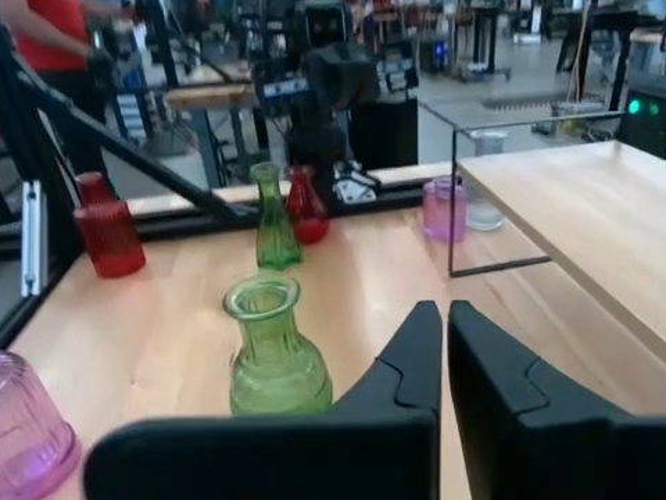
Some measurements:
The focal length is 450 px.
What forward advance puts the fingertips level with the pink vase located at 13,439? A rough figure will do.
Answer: It's 14 centimetres.
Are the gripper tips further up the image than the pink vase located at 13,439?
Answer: Yes.
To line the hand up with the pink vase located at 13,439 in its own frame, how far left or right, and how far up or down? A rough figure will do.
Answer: It's 26 centimetres to the left and 17 centimetres down in the gripper's frame.
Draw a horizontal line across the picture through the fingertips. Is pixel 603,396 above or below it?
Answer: In the picture, pixel 603,396 is below the fingertips.
